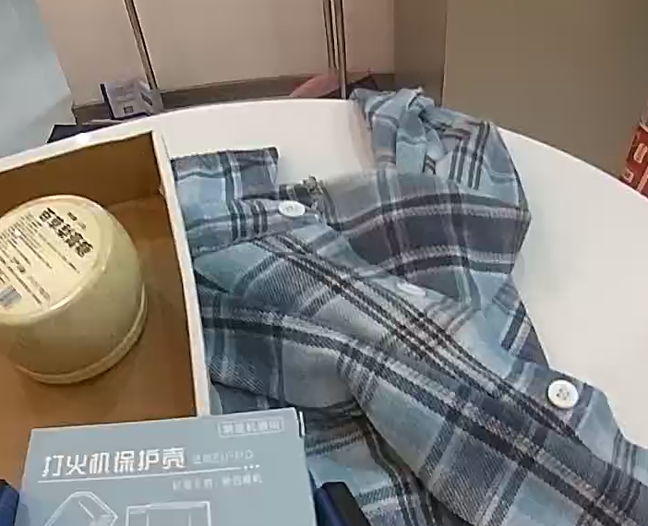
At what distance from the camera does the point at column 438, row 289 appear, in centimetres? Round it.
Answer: approximately 24cm
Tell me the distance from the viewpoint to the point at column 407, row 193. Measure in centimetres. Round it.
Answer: approximately 26cm
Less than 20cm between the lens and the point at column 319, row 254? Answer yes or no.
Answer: no
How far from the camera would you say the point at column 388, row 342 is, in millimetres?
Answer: approximately 204mm
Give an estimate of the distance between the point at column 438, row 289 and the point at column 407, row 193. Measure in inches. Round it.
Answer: approximately 2in
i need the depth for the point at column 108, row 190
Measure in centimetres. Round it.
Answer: approximately 27cm
